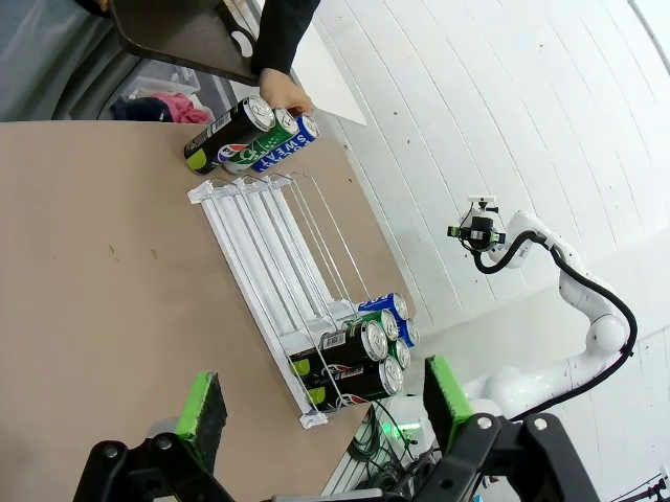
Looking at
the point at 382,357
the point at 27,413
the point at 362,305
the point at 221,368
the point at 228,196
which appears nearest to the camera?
the point at 27,413

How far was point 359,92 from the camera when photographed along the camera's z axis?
6.633ft

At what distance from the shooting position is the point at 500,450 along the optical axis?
9.9 cm

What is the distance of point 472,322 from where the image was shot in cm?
206.6

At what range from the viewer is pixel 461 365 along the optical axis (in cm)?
213.1

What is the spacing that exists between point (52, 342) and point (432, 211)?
1.966 m

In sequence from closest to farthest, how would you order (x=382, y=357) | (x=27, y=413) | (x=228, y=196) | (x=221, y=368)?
(x=27, y=413), (x=221, y=368), (x=382, y=357), (x=228, y=196)

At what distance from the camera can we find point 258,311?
521 mm

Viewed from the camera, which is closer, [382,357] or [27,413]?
[27,413]

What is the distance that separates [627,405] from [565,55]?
210.7cm

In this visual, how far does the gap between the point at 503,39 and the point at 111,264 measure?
6.858ft

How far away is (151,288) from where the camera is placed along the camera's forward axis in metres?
0.390

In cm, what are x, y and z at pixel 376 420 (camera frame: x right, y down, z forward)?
(11.6, 45.3, 96.5)

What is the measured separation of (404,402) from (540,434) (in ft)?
3.423

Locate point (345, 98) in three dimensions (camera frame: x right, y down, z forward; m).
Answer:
(0.048, -0.628, 1.437)

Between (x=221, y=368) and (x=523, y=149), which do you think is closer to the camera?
(x=221, y=368)

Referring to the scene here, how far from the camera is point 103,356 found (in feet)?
1.016

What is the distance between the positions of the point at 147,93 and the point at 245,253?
150.0 centimetres

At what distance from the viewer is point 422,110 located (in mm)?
1925

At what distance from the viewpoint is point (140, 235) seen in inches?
15.80

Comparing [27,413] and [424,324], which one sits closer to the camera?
[27,413]

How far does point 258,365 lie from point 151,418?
183mm

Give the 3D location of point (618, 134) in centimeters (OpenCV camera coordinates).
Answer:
(152.2, -64.7, 154.9)
